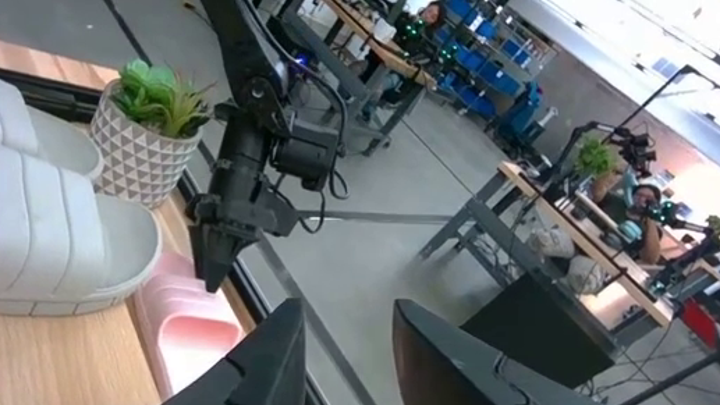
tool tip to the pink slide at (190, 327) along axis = 0.316m
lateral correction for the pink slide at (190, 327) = left
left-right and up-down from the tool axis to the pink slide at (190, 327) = left by 0.144m, down by 0.200m
